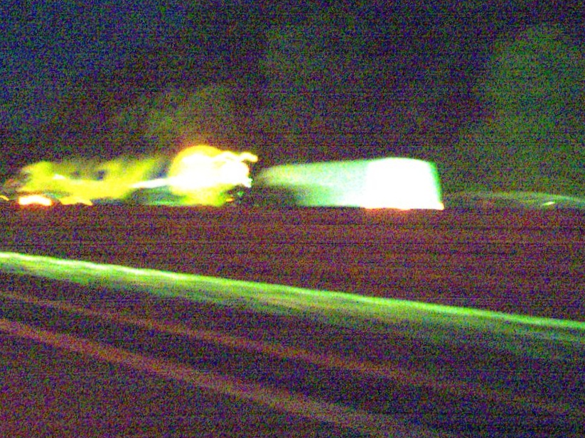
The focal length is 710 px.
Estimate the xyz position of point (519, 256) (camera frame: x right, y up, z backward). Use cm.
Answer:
(170, -27, -516)

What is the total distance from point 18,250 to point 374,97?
58.9 metres

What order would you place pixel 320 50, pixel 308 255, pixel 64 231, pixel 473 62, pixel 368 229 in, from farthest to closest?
1. pixel 320 50
2. pixel 473 62
3. pixel 64 231
4. pixel 308 255
5. pixel 368 229

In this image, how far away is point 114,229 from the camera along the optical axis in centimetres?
920

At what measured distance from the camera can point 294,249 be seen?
6.77 meters

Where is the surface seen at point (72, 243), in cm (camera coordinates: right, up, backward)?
(-293, -30, -991)

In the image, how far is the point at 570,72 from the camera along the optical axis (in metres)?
30.1

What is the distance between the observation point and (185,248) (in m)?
8.11

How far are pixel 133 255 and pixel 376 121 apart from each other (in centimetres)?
6305

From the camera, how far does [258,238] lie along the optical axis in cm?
728

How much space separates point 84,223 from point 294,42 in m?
61.8

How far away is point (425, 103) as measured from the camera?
65744 mm

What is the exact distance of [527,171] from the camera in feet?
105

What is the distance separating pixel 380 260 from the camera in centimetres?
604

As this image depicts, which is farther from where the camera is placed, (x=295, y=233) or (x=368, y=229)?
(x=295, y=233)

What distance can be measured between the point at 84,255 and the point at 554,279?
6683 millimetres

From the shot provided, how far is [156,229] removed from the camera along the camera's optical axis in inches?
335

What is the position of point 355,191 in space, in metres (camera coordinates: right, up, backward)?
(1.96, 0.84, -21.56)

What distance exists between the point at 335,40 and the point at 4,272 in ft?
224

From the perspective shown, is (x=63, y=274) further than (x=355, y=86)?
No

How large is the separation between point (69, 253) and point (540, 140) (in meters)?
26.4

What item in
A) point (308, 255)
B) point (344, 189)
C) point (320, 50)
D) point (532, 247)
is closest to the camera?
point (532, 247)

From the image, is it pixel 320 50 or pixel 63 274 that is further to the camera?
pixel 320 50
